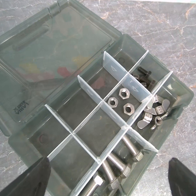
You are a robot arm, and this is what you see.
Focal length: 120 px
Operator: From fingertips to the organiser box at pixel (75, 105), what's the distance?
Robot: ~182 millimetres
